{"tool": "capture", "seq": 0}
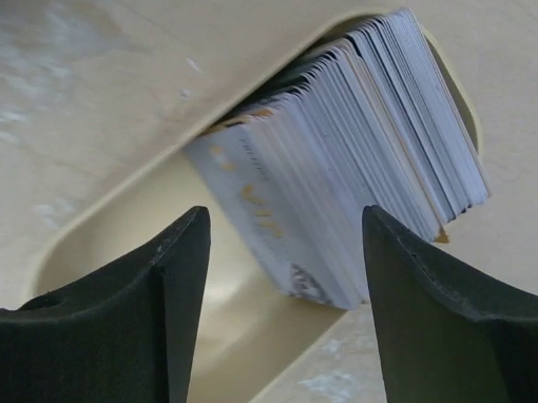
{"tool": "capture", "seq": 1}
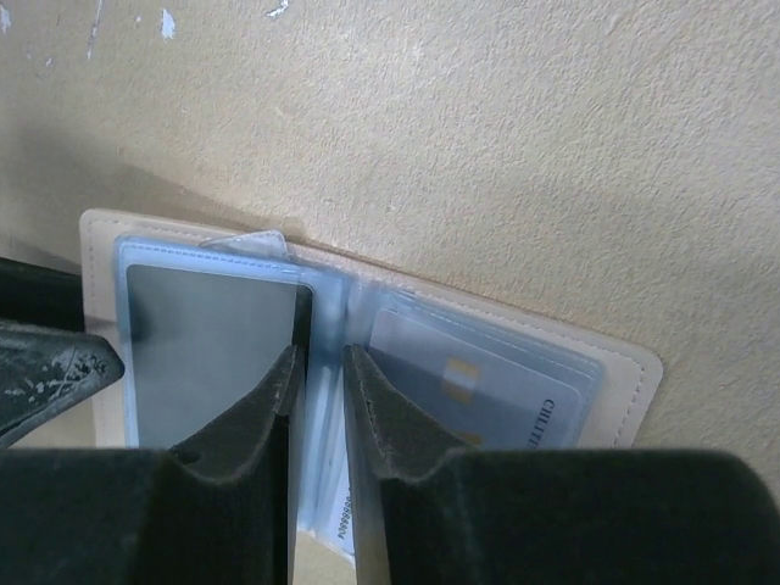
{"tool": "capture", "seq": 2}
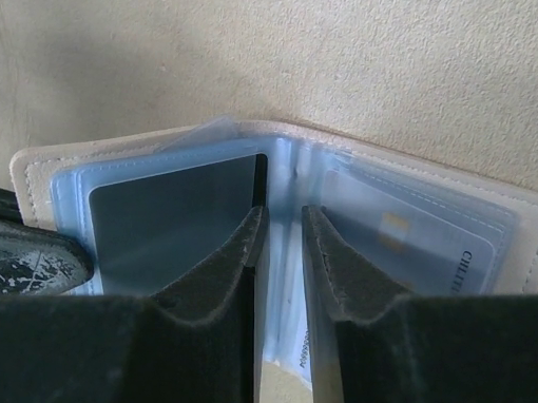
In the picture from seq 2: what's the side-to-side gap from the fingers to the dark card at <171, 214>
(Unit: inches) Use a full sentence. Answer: The left/right gap between the gripper fingers and the dark card at <171, 214> measures 1.3 inches left.
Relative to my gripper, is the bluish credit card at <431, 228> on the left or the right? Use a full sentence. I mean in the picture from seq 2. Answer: The lateral correction needed for the bluish credit card at <431, 228> is to the right.
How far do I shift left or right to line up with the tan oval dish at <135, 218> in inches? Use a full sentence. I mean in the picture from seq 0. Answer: The side offset from the fingertips to the tan oval dish at <135, 218> works out to 2.6 inches left.
